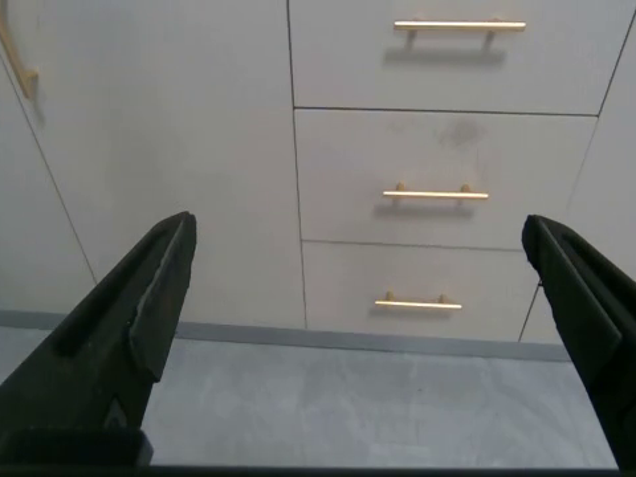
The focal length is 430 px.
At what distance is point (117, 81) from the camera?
61.0 cm

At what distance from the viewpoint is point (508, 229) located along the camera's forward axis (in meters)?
0.699

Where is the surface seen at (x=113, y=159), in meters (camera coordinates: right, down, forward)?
(-0.322, -0.124, 0.692)

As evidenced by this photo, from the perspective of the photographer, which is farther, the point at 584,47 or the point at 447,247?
the point at 447,247

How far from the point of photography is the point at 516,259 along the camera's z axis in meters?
0.733

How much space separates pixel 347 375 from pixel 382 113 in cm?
47.6

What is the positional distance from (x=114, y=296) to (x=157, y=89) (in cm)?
59.5

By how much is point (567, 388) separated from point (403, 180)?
0.491 meters

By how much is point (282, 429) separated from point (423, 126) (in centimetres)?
53.5

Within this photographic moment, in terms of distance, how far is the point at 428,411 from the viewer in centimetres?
74.7

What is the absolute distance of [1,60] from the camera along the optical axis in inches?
23.95

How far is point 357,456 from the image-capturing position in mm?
698

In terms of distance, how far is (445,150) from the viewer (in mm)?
623

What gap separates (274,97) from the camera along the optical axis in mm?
602

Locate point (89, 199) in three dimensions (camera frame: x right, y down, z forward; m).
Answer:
(-0.387, -0.066, 0.746)

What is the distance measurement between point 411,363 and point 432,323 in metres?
0.092

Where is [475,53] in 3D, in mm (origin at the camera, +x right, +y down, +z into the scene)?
(198, -233, 538)

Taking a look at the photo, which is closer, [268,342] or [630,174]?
[630,174]

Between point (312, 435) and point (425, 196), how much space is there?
431 millimetres

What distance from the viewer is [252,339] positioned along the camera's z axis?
890 millimetres
